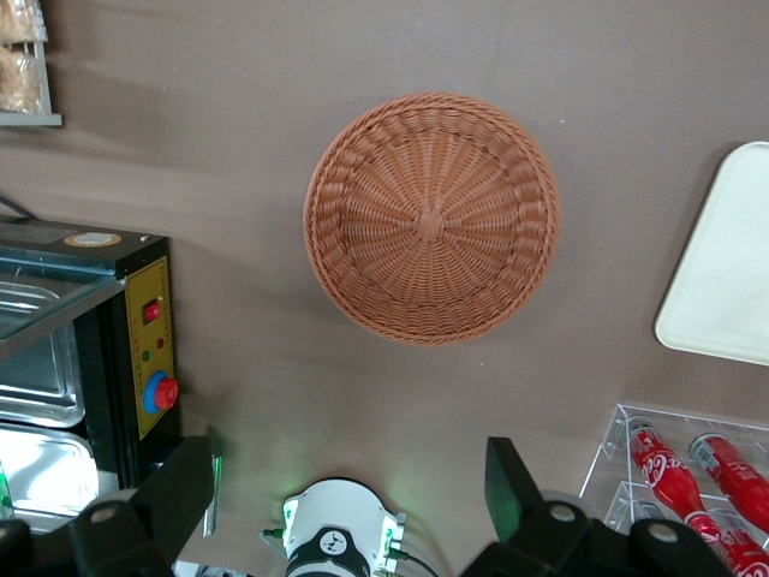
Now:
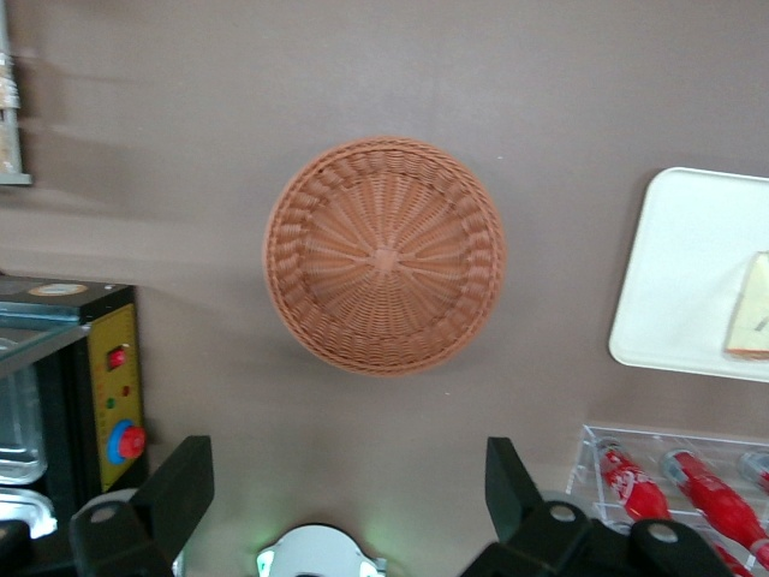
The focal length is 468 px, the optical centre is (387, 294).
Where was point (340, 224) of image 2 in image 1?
[385, 184]
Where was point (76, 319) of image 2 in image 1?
[113, 273]
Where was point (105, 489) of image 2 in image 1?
[141, 437]
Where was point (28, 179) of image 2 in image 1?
[58, 120]
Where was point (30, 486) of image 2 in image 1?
[70, 429]
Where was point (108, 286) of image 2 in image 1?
[143, 238]
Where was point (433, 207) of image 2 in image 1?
[485, 172]
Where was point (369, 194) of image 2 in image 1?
[418, 154]
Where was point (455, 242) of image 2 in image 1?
[506, 210]
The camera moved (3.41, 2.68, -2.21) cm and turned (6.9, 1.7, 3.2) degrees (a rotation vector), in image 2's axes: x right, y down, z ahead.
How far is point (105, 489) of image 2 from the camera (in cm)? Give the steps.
Match in image 1: (141, 437)
Lens distortion: small
Without the rotation = (141, 437) rotated by (-6.9, -1.7, -3.2) degrees = (121, 519)
Disparity in y = 519 − 489 = 30 px
Pixels from centre = 519 − 294 = 225 px
Depth = (focal length × move down − pixels from centre × move ahead) ÷ disparity = (468 × 2.68 − 225 × (-2.21)) ÷ 30 = (1254.24 − (-497.25)) ÷ 30 = 1751.49 ÷ 30 = 58.4 cm
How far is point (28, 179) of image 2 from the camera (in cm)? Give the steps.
Match in image 1: (58, 120)
Lens distortion: small
Without the rotation = (58, 120) rotated by (-6.9, -1.7, -3.2) degrees = (41, 197)
Disparity in y = 197 − 179 = 18 px
Pixels from centre = 197 − 294 = -97 px
Depth = (focal length × move down − pixels from centre × move ahead) ÷ disparity = (468 × 2.68 − (-97) × (-2.21)) ÷ 18 = (1254.24 − 214.37) ÷ 18 = 1039.87 ÷ 18 = 57.8 cm
